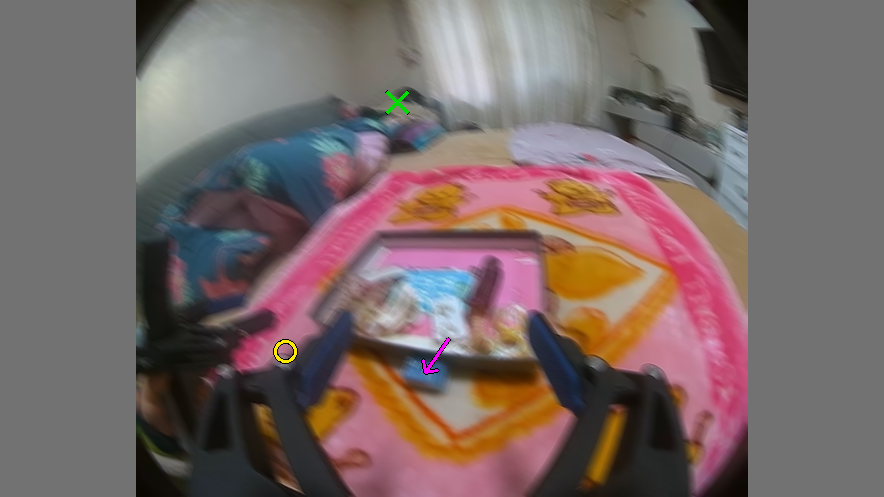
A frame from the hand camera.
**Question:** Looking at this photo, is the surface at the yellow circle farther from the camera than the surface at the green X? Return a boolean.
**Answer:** False

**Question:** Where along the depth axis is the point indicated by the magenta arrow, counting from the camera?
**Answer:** 21.5 cm

